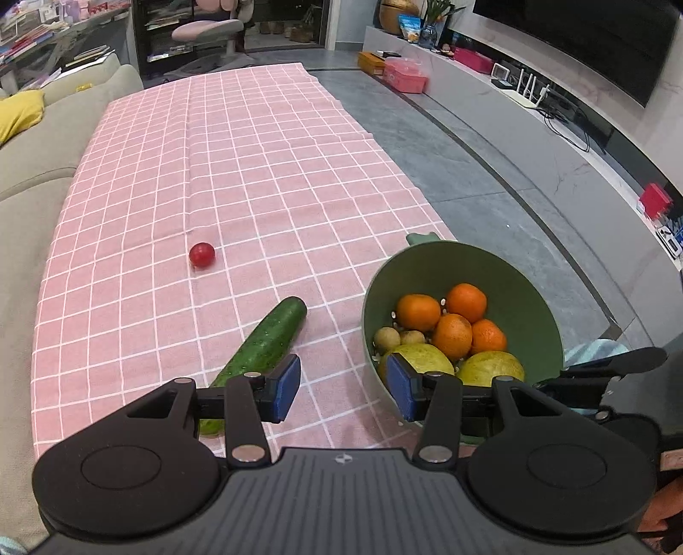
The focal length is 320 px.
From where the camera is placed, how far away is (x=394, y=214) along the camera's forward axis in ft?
1.44

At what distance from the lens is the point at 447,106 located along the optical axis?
1.70 metres

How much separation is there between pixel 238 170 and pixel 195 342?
0.958 feet

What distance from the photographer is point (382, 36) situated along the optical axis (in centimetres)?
195.7

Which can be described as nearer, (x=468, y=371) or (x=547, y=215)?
(x=468, y=371)

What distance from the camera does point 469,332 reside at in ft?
0.95

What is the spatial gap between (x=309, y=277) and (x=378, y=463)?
1.006 feet

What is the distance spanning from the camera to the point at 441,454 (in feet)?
0.20

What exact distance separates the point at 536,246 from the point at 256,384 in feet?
4.08

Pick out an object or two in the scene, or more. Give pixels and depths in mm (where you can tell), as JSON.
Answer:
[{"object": "beige sofa", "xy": [39, 141]}, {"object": "cucumber", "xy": [265, 342], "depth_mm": 269}, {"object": "pink checked tablecloth", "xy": [256, 171], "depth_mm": 462}, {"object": "green bowl", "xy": [504, 273], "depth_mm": 303}, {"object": "red cherry tomato", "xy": [202, 255], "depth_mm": 336}]

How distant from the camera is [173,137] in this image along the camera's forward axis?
1.676ft

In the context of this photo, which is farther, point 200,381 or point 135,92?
point 135,92

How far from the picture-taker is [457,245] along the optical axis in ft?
1.00

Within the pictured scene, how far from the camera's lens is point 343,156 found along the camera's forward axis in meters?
0.51

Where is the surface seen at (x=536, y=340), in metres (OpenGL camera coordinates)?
(0.195, -0.056, -0.278)

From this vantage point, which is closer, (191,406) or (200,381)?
(191,406)

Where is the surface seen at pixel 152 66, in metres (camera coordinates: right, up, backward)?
(-1.508, 1.711, -1.715)

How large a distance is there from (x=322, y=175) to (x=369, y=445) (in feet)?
1.25
